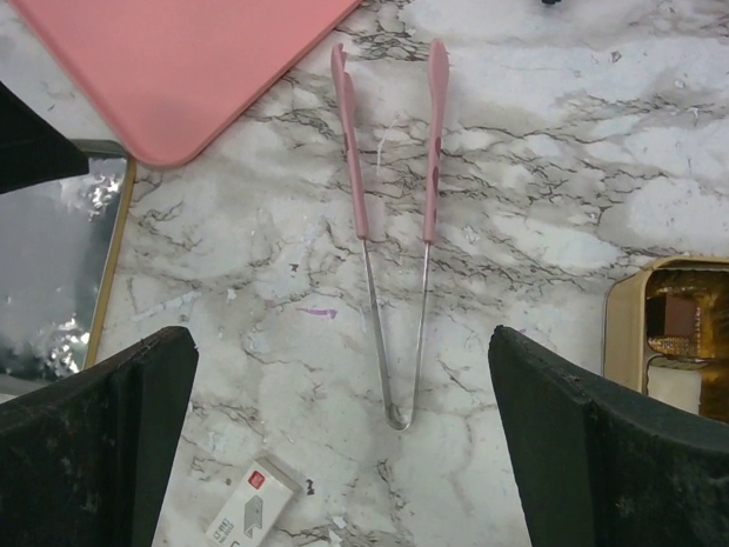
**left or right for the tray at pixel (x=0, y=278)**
left

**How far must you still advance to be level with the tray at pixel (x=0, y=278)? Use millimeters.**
156

